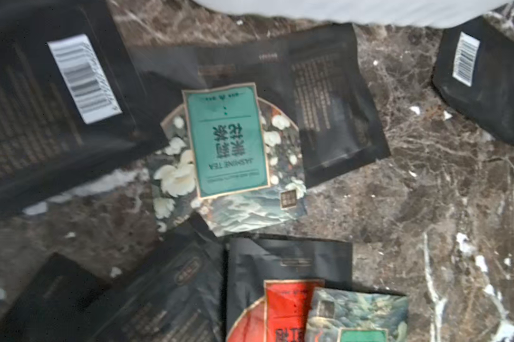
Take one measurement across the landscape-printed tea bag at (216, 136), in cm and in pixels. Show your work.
True size: about 6.6 cm
Edges: (168, 143), (296, 127)
Size in the image = sqrt((296 - 168)^2 + (143 - 127)^2) = 129 px
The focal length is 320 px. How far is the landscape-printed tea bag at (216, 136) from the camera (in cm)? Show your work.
Depth = focal length * true size / size in the image = 320 * 6.6 / 129 = 16.4 cm
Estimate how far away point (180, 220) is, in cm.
15.3
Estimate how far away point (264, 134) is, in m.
0.163
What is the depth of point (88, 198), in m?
0.141
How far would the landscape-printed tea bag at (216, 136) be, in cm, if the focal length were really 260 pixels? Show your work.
Depth = focal length * true size / size in the image = 260 * 6.6 / 129 = 13.3 cm
